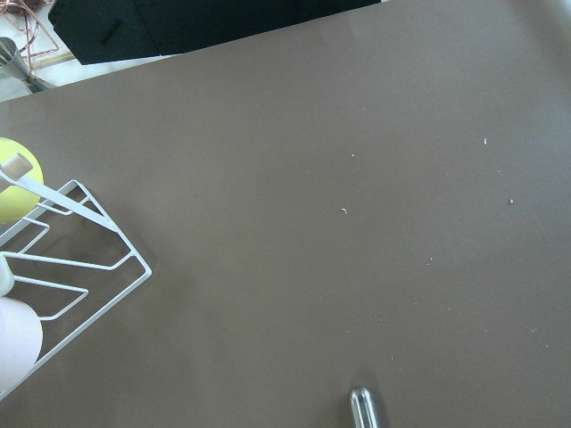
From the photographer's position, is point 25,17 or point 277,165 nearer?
point 277,165

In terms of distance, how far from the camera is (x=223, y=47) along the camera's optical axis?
490 mm

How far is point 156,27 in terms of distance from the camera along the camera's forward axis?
50.4 centimetres

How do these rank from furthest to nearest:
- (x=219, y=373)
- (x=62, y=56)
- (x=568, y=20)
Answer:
(x=62, y=56) > (x=568, y=20) > (x=219, y=373)

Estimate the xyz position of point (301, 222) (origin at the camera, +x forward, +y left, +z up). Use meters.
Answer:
(0.438, -0.016, -0.006)

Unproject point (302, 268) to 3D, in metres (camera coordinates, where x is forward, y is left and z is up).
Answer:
(0.427, -0.017, -0.054)

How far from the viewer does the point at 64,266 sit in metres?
0.43

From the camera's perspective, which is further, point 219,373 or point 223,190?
point 223,190

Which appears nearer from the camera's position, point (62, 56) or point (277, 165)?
point (277, 165)

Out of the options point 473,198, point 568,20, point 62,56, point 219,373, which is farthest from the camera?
point 62,56

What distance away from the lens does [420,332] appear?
0.41 meters

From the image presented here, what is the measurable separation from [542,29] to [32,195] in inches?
22.77

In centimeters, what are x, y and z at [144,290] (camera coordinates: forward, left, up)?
(42.3, 14.4, -7.5)

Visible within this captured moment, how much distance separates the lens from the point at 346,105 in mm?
471

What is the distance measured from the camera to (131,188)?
0.45 m

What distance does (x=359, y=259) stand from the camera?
0.43 metres

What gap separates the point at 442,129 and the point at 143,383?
1.345ft

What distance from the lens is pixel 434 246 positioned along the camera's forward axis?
16.98 inches

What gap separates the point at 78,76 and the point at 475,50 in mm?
507

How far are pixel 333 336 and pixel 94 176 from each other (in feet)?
1.00

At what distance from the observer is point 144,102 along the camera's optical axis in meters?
0.47

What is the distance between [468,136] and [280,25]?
0.866 ft

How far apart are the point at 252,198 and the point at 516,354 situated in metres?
0.31
